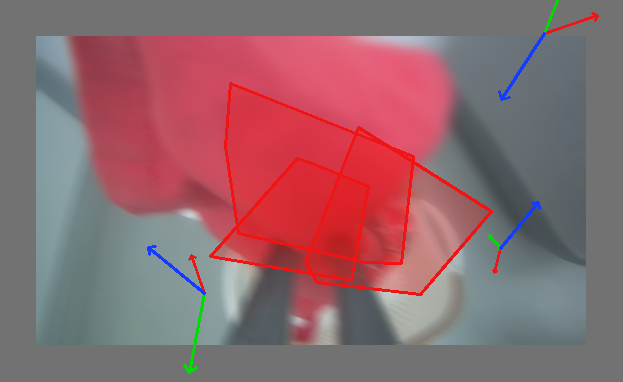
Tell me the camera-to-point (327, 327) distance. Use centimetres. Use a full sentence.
The estimated depth of point (327, 327) from the camera is 35.5 centimetres.
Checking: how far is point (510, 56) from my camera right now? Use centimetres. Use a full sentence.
Relative to the camera, point (510, 56) sits at a depth of 35.6 centimetres.
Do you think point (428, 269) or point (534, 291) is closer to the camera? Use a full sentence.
Of point (534, 291) and point (428, 269), the one nearer the lens is point (428, 269).
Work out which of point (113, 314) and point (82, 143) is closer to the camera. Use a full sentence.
Weighing point (113, 314) against point (82, 143) for camera distance, the nearer is point (113, 314).
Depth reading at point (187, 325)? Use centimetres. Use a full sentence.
Seen from the camera, point (187, 325) lies at a depth of 36.3 centimetres.
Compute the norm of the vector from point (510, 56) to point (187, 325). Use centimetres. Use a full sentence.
The distance separating point (510, 56) and point (187, 325) is roughly 76.8 centimetres.
